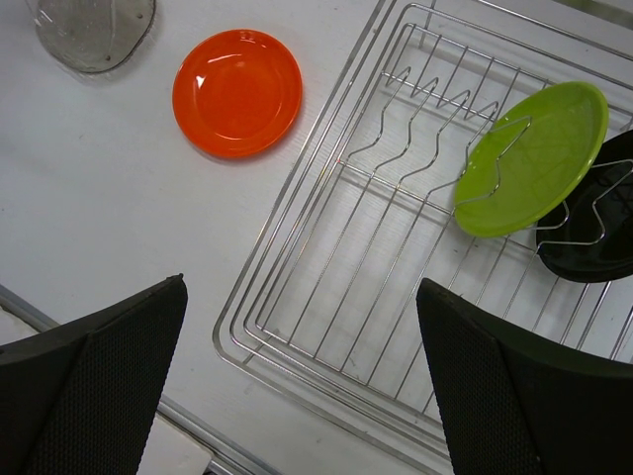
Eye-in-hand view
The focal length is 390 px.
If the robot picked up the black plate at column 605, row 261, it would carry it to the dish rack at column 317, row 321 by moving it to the left in the frame.
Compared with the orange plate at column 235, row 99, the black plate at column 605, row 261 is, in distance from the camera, closer.
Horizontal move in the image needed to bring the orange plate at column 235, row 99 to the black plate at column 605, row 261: right.
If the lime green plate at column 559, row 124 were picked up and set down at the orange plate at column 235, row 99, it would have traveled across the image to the left.
